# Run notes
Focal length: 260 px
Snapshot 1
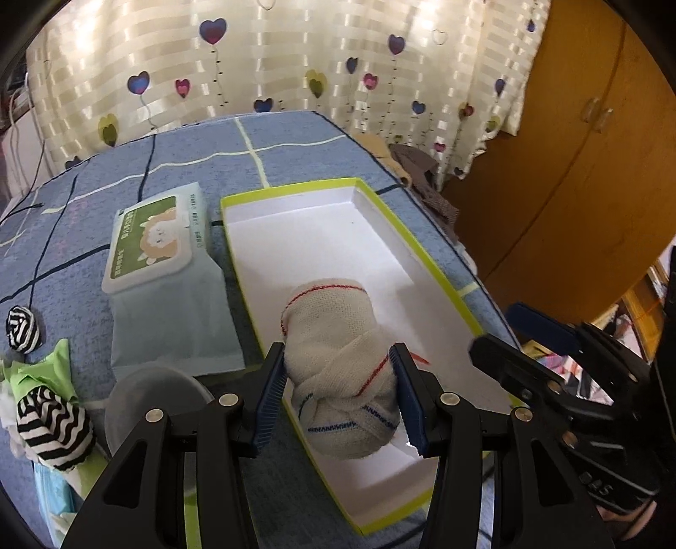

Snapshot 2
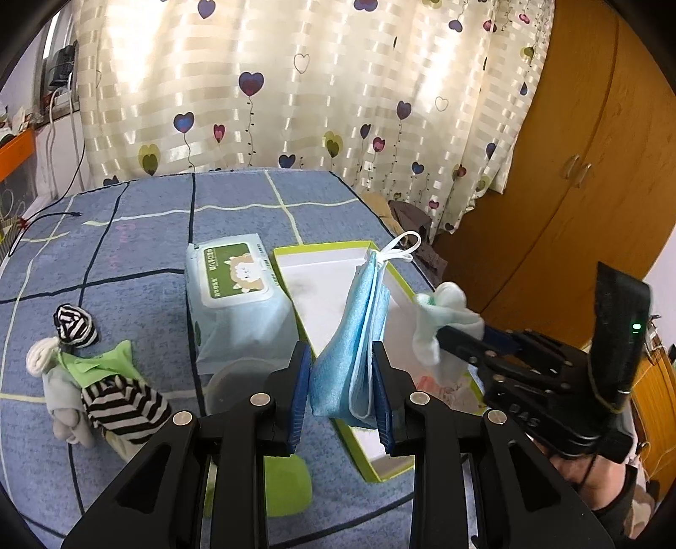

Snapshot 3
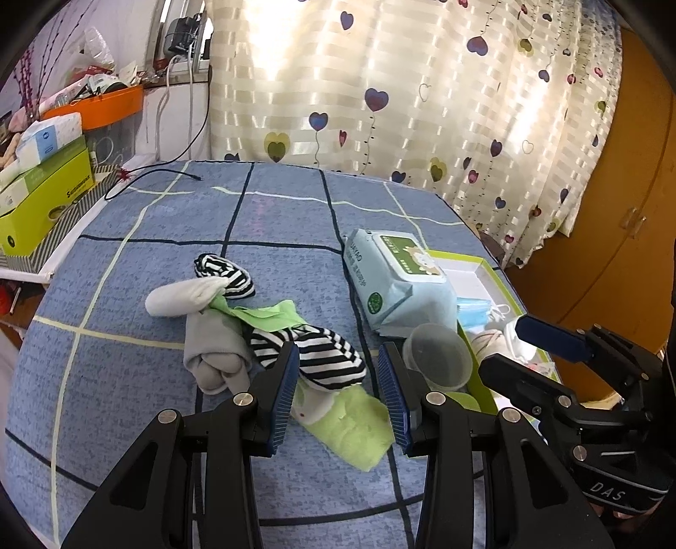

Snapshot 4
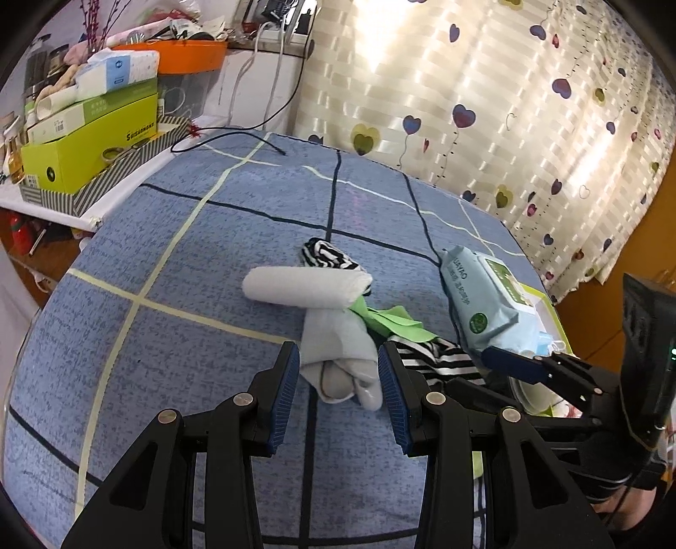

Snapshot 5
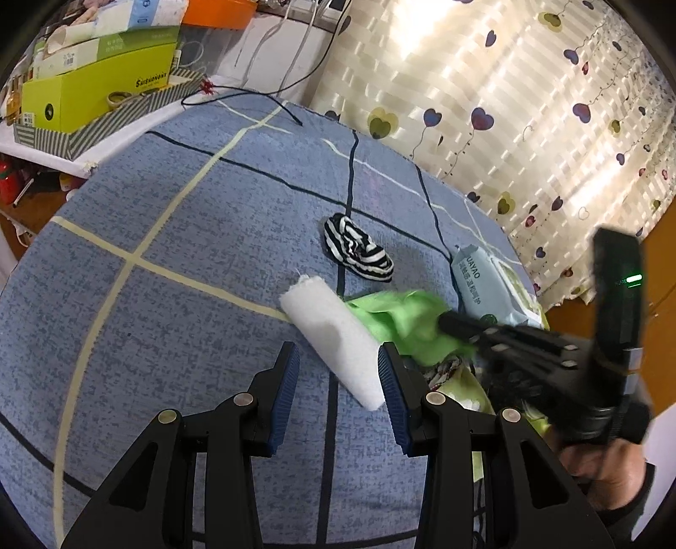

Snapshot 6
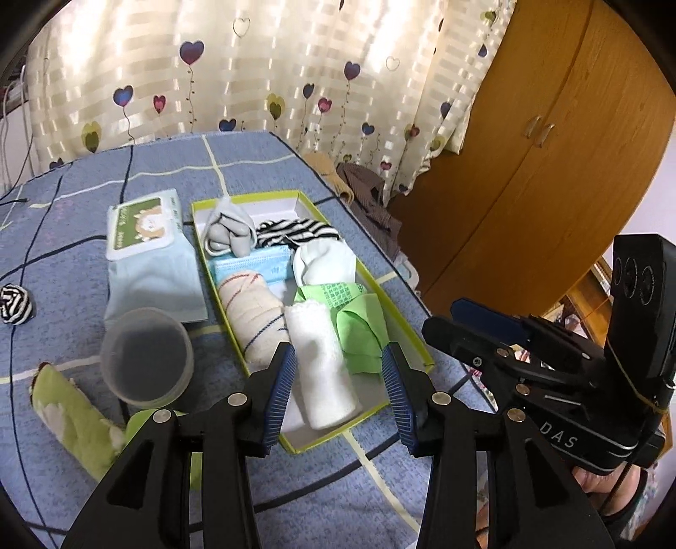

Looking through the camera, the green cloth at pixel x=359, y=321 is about twenty-one centimetres away.
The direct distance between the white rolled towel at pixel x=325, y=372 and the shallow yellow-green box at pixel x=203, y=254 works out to sixteen centimetres.
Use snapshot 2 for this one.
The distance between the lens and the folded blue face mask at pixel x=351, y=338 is eleven centimetres.
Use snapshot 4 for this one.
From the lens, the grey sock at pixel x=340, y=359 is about seventeen centimetres away.
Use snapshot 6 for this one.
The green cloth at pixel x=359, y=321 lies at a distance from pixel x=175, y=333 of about fourteen centimetres.
